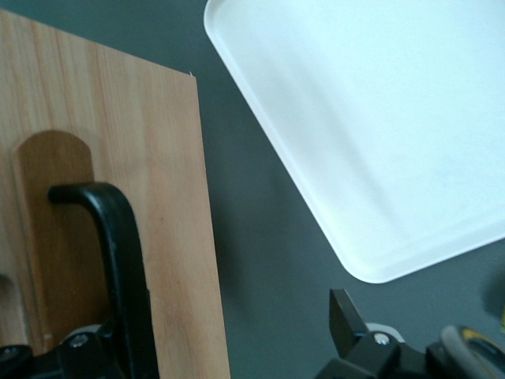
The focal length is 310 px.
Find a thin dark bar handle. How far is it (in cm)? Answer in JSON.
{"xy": [111, 211], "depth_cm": 11.2}
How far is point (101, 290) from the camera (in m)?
0.14
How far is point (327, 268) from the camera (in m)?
0.35
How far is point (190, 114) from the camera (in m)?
0.22
